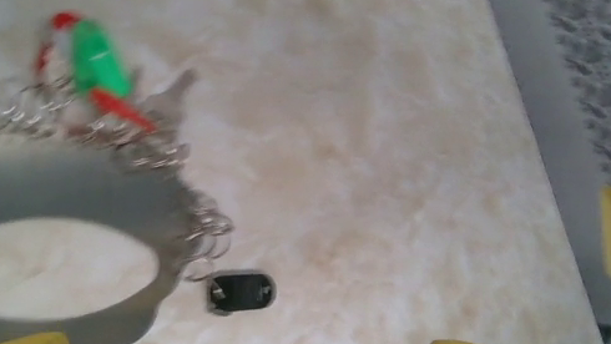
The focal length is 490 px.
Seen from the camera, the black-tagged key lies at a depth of 30 cm.
